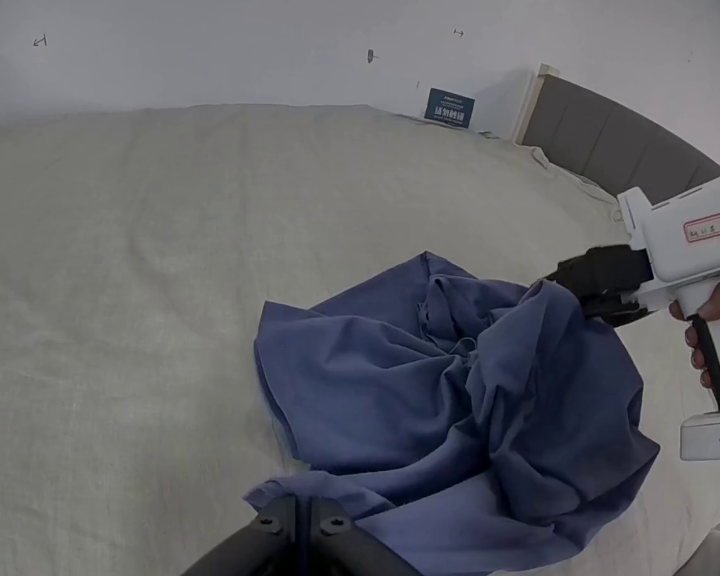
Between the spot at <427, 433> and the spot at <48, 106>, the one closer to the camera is the spot at <427, 433>.
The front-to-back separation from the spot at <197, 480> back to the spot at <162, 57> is 61.9 cm.
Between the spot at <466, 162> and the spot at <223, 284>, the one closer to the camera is the spot at <223, 284>.
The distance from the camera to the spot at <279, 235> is 36.0 cm.
